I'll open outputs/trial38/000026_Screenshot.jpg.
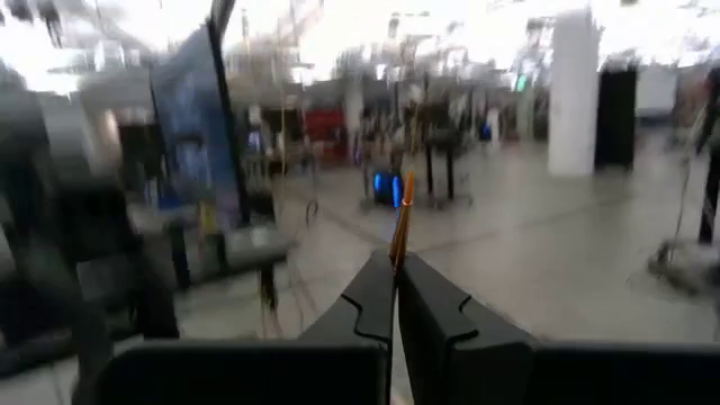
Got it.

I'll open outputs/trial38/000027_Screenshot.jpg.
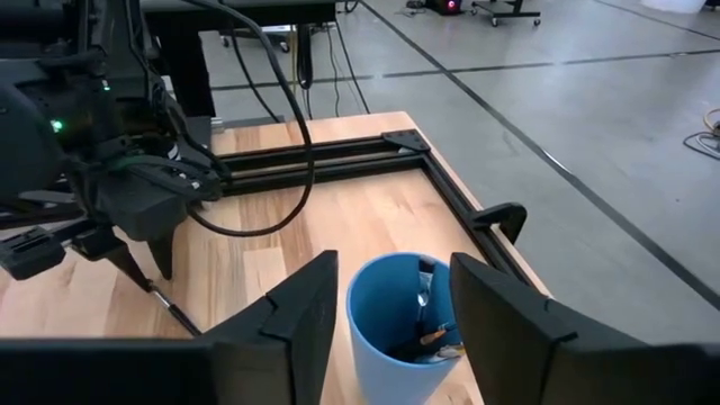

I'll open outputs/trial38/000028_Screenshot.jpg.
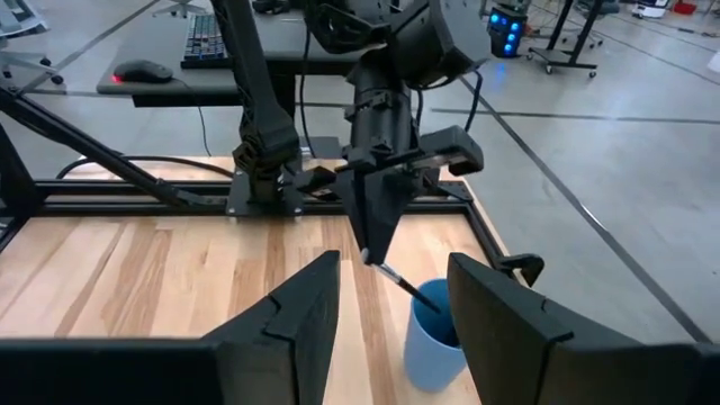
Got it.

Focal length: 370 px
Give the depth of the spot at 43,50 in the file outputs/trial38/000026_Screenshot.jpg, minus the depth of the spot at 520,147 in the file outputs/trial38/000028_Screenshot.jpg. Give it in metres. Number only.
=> 0.51
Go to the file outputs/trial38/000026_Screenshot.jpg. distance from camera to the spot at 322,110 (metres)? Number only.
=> 3.92
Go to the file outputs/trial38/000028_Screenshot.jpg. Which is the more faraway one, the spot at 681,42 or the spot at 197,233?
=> spot at 681,42
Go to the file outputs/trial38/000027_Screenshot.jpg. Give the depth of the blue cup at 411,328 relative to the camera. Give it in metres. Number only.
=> 0.29
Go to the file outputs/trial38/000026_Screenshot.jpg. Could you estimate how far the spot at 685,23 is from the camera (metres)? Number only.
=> 3.21
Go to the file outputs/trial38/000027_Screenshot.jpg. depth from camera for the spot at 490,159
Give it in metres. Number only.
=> 2.17
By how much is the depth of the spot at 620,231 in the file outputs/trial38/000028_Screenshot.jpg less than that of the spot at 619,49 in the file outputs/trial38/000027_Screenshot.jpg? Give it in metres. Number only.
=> 1.63
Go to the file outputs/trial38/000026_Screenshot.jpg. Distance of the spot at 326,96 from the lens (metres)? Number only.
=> 3.90
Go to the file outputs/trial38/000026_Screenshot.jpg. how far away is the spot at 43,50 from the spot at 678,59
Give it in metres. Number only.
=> 5.78
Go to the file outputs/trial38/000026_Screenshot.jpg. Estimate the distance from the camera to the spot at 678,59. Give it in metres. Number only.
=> 3.29
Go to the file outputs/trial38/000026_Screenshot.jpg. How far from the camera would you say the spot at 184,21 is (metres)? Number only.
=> 3.31
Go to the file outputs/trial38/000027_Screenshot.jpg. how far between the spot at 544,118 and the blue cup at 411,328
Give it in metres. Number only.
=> 2.73
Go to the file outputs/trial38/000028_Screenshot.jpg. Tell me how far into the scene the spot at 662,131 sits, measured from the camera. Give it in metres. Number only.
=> 3.33
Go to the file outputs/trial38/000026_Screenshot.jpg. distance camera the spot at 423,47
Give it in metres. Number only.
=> 3.89
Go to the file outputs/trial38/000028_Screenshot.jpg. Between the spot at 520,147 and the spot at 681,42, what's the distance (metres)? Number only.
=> 4.68
